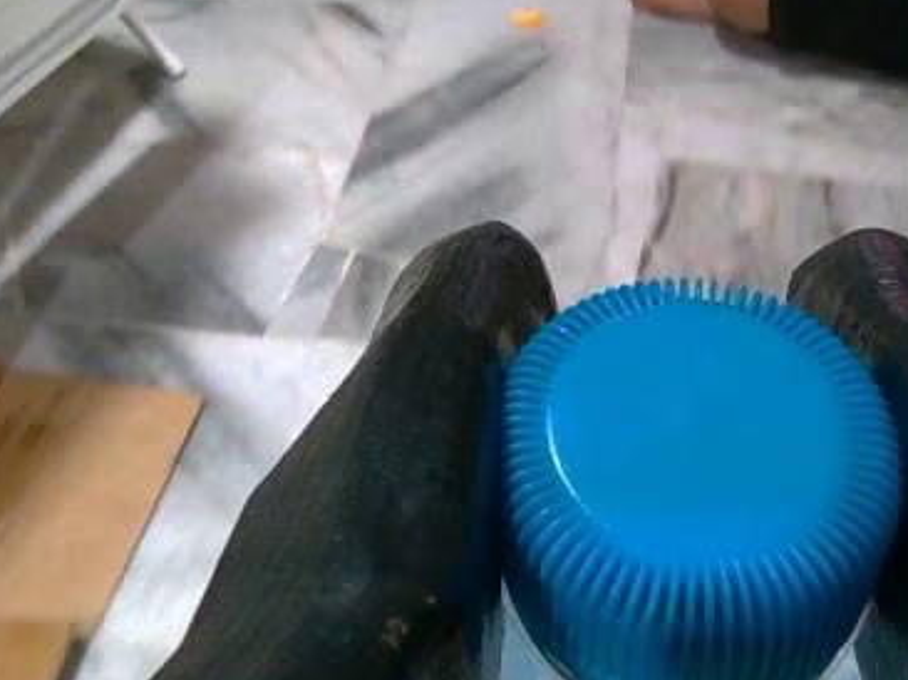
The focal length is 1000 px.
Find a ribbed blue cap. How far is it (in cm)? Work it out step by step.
Pixel: (705, 460)
Edges: (504, 505), (896, 505)
Size in the image = 896 - 504 = 392 px
Actual size ≈ 2.6 cm
Depth = focal length * actual size / size in the image = 1000 * 2.6 / 392 = 6.6 cm
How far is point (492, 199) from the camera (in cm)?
119.5
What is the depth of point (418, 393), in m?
0.064
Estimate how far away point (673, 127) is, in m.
1.302
